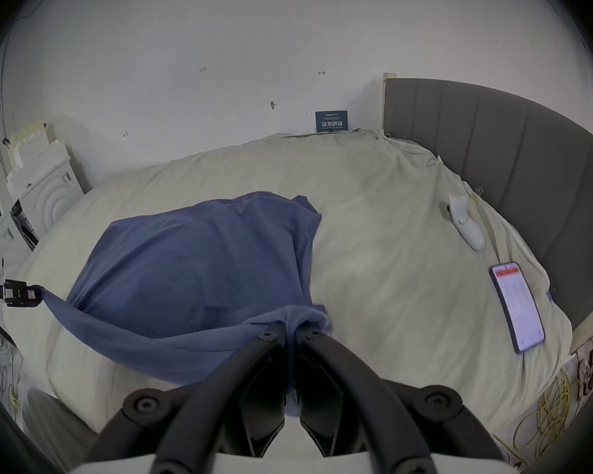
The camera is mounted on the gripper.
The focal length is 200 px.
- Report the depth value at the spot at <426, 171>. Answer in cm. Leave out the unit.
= 48.5
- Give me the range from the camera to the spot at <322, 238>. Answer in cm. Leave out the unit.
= 35.2
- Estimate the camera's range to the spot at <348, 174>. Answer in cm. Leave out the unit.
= 51.1
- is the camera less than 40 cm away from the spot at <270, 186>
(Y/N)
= N
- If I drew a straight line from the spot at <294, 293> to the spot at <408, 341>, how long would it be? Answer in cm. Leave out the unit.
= 16.6
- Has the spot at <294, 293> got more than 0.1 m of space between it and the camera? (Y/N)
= Y
